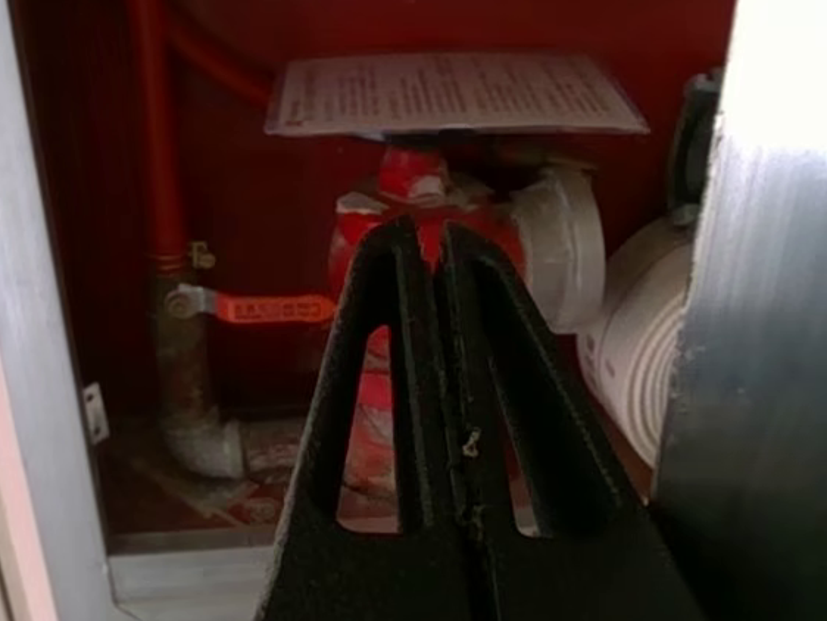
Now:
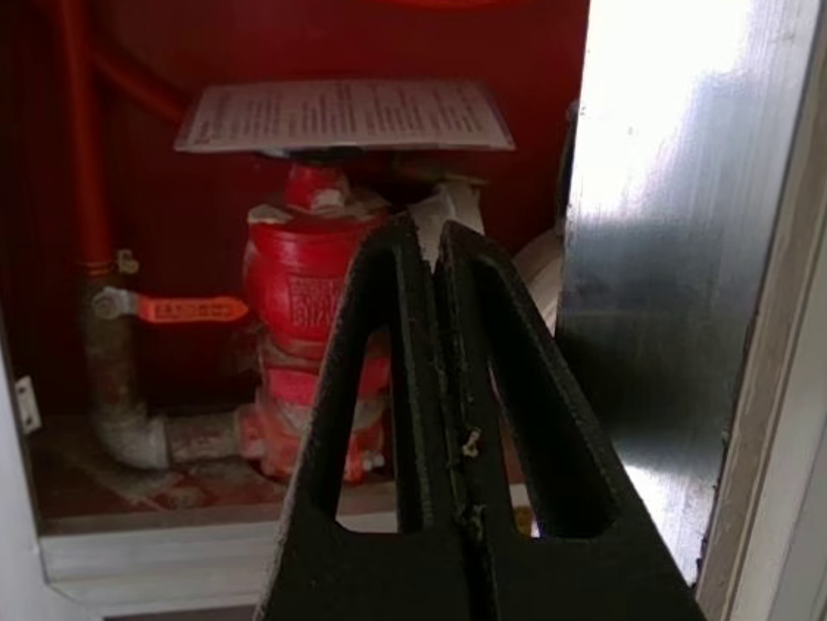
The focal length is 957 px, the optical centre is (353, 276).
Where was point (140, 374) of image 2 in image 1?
[214, 377]
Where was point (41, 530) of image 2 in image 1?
[111, 548]
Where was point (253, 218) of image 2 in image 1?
[343, 208]
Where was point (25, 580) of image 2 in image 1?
[93, 600]
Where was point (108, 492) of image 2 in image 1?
[179, 503]
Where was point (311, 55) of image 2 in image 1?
[402, 25]
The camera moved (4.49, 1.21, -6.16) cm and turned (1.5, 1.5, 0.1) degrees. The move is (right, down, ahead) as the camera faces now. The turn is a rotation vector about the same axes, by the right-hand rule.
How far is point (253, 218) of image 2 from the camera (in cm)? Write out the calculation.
Same point in image 1: (343, 208)
Lens distortion: small
Corrected for the turn = (343, 208) rotated by (-1.5, -1.5, -0.1) degrees = (318, 233)
Parallax in x = 318 - 253 = 65 px
Pixels from centre = 318 - 353 = -35 px
Depth = (focal length * move right - pixels from centre * move ahead) / parallax = (957 * 4.49 - (-35) * (-6.16)) / 65 = (4296.93 - 215.6) / 65 = 4081.33 / 65 = 62.8 cm
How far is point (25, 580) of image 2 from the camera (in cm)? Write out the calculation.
Same point in image 1: (93, 600)
Lens distortion: small
Corrected for the turn = (93, 600) rotated by (-1.5, -1.5, -0.1) degrees = (64, 631)
Parallax in y = 631 - 580 = 51 px
Pixels from centre = 631 - 276 = 355 px
Depth = (focal length * move down - pixels from centre * move ahead) / parallax = (957 * 1.21 - 355 * (-6.16)) / 51 = (1157.97 - (-2186.8)) / 51 = 3344.77 / 51 = 65.6 cm
